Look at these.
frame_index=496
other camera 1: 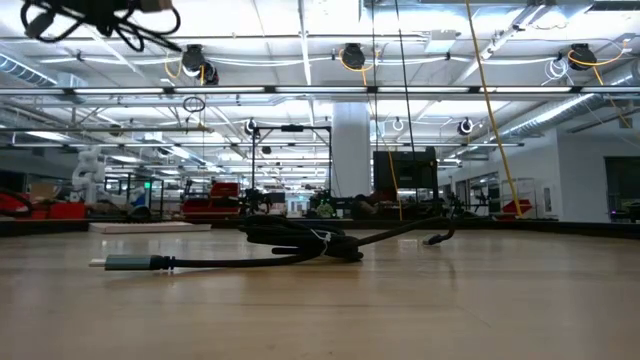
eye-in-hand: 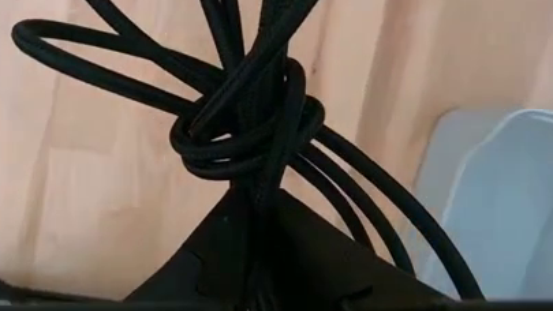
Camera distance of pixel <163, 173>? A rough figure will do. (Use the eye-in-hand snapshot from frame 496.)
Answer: Maybe 34 cm.
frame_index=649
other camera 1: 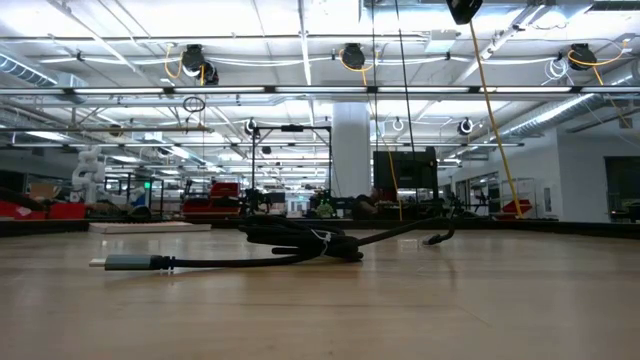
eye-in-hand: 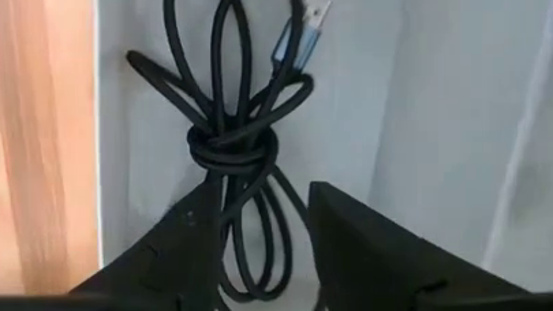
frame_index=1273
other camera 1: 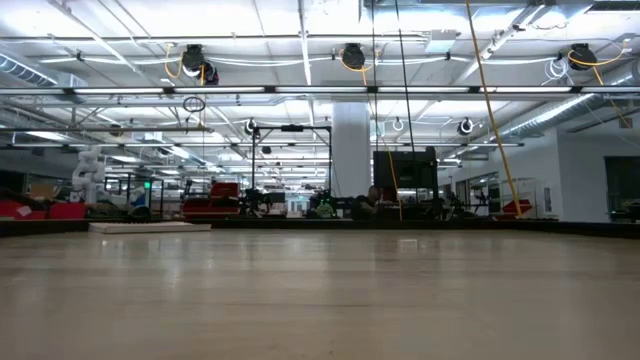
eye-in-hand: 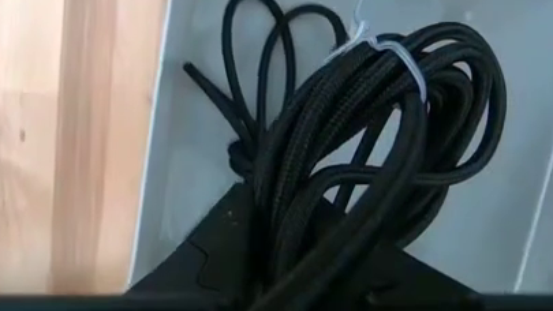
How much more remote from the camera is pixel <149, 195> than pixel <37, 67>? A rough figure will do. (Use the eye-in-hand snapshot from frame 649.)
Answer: Approximately 3 cm.
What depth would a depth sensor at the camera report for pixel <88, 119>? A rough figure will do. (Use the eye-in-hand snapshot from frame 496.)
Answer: Somewhere near 32 cm.
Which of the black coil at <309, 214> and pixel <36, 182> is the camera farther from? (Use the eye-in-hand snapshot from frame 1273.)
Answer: Pixel <36, 182>, it's more distant.
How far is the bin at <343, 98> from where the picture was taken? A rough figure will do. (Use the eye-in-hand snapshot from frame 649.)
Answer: Looks like 22 cm.
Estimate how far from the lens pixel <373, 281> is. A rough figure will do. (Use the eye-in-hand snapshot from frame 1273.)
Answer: Its depth is about 6 cm.
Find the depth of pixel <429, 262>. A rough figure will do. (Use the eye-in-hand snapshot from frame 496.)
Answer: Roughly 35 cm from the viewpoint.
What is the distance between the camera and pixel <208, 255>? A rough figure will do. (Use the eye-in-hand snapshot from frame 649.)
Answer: 8 cm from the camera.
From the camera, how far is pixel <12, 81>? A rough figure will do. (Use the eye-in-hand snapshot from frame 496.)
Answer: Maybe 30 cm.
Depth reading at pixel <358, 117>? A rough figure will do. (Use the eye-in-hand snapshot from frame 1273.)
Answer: 10 cm.
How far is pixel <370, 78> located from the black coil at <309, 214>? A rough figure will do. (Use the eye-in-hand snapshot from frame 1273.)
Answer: It's about 3 cm.
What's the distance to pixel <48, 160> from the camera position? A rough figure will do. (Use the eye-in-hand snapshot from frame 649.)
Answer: 20 cm.
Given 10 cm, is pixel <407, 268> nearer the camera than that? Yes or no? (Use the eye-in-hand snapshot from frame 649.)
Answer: Yes.
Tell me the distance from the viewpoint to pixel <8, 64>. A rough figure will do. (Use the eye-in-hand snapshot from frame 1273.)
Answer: Depth: 20 cm.
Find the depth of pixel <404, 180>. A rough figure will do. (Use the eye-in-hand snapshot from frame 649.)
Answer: The depth is 21 cm.
